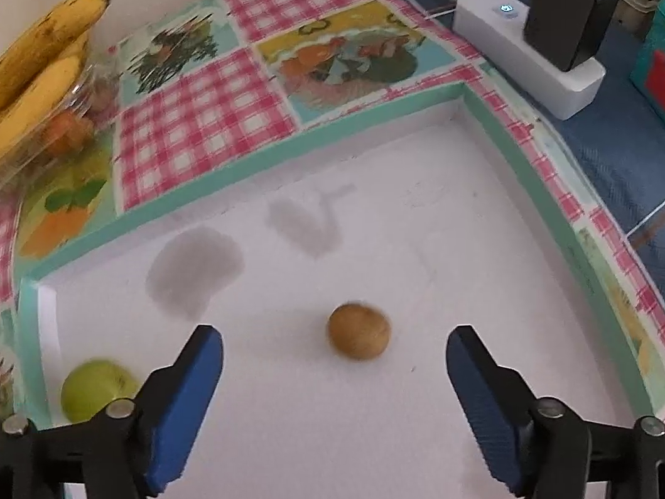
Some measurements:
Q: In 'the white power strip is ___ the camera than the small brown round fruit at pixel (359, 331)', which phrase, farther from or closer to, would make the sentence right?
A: farther from
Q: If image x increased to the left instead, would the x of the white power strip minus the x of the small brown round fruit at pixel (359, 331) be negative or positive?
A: negative
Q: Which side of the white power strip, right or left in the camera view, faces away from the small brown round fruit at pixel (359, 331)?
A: right
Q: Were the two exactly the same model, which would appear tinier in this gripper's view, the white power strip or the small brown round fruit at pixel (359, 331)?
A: the white power strip
